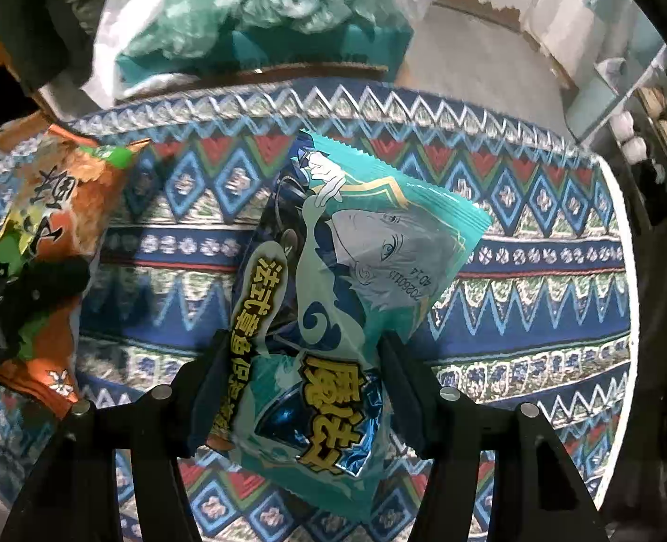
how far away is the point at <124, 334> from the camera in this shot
approximately 14.5 cm
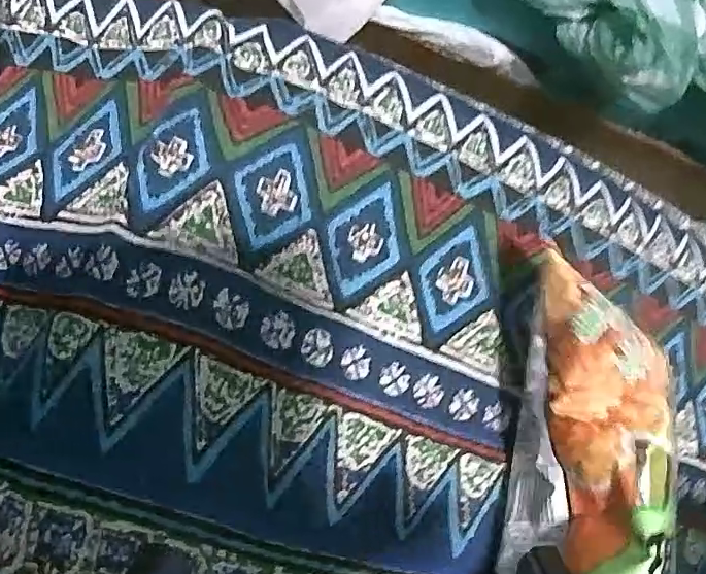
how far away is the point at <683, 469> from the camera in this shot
approximately 24.2 cm
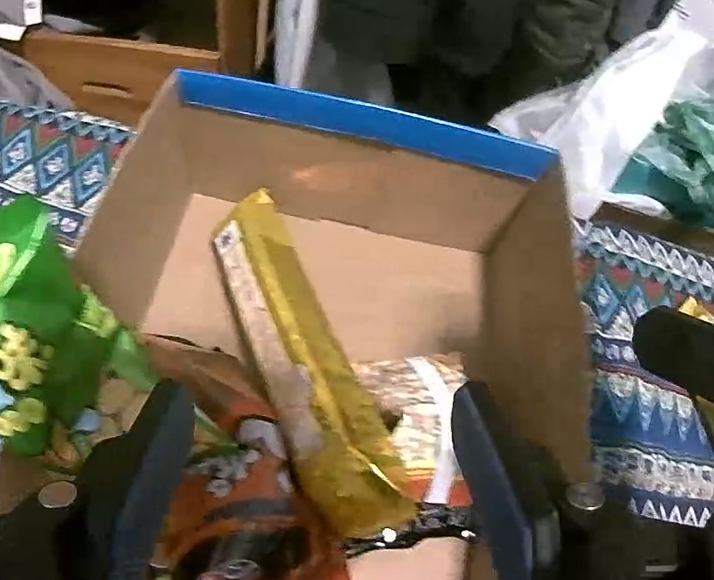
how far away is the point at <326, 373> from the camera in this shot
approximately 24.2 cm
